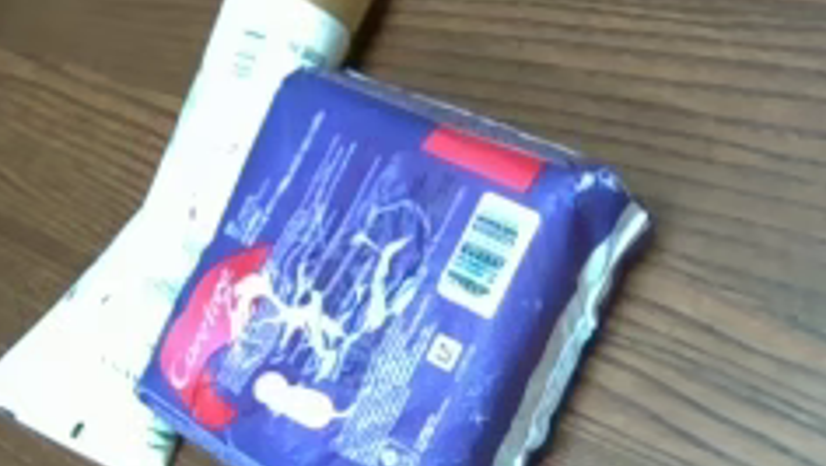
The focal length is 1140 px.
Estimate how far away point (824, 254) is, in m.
0.34
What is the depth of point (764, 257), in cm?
34.8
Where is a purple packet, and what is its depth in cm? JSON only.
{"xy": [386, 313], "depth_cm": 33.6}
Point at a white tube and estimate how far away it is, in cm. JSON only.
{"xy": [61, 383], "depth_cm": 41.6}
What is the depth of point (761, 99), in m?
0.36
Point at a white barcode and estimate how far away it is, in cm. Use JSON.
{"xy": [502, 222], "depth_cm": 32.6}
